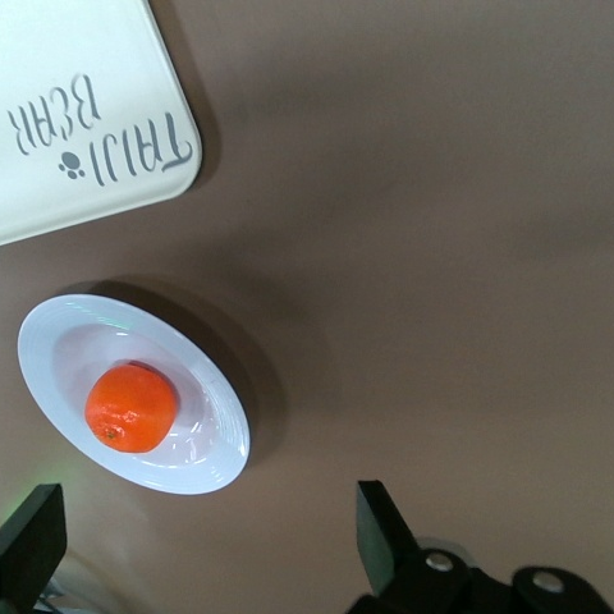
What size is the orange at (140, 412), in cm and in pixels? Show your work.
Physical size ≈ 7.3 cm
Edges: (92, 388), (171, 428)
Apparent size = √((171 − 92)² + (428 − 388)²) = 89 px
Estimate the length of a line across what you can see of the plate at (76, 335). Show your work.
Physical size ≈ 21.5 cm
Edges: (33, 310), (234, 478)
Apparent size = √((234 − 33)² + (478 − 310)²) = 262 px
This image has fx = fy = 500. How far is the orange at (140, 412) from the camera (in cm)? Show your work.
Depth = focal length × physical size ÷ apparent size = 500 × 7.3 ÷ 89 = 41.0 cm
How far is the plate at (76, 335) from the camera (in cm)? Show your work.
Depth = focal length × physical size ÷ apparent size = 500 × 21.5 ÷ 262 = 41.0 cm
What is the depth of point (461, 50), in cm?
22.6
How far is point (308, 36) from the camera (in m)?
0.246
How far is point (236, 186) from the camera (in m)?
0.306
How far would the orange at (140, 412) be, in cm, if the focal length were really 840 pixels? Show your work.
Depth = focal length × physical size ÷ apparent size = 840 × 7.3 ÷ 89 = 68.9 cm
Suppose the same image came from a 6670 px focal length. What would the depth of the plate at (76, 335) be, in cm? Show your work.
Depth = focal length × physical size ÷ apparent size = 6670 × 21.5 ÷ 262 = 547.3 cm
